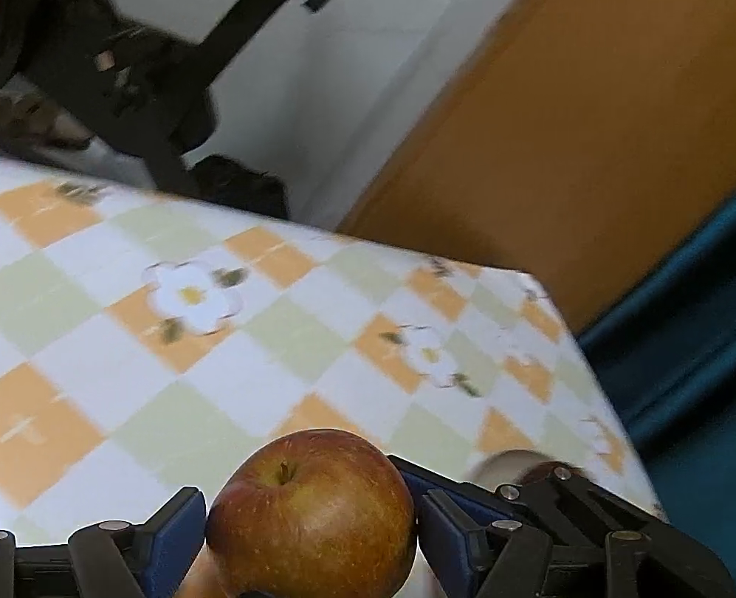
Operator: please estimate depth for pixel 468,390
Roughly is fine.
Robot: 15 in
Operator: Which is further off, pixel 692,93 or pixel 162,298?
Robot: pixel 692,93
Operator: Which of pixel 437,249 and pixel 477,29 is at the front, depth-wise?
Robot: pixel 437,249
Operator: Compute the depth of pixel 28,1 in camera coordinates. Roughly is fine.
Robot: 27 in
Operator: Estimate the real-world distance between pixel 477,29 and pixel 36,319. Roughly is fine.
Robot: 37 in
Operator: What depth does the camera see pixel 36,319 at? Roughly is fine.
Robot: 9 in
